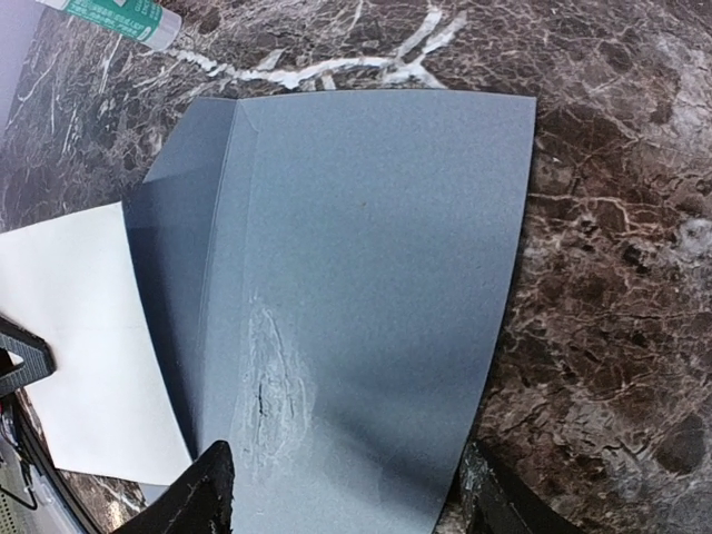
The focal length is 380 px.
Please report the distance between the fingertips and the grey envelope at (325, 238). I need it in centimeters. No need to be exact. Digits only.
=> 7
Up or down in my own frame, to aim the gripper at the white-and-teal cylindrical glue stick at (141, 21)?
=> up
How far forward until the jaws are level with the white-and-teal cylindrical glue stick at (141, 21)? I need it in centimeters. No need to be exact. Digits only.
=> 13
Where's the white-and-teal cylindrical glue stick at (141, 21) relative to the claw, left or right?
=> left
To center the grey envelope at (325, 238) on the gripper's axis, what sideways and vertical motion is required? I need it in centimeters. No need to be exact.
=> left 1, up 5
